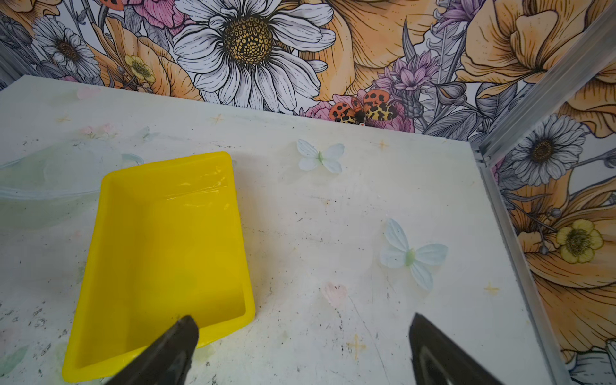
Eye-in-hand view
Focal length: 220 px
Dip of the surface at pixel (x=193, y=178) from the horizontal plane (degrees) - 89 degrees
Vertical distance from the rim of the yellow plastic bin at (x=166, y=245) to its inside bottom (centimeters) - 7.2 cm
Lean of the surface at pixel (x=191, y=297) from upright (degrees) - 89 degrees
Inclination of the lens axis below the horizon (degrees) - 55 degrees
